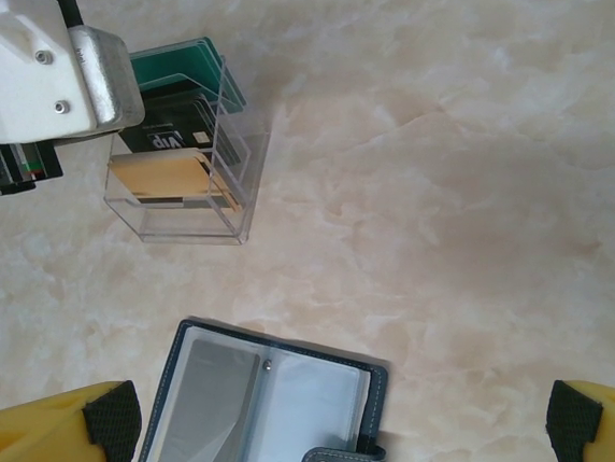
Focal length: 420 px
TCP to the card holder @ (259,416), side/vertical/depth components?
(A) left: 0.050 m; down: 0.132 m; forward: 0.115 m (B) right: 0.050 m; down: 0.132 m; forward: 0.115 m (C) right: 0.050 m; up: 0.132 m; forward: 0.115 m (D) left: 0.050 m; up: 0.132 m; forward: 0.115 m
A
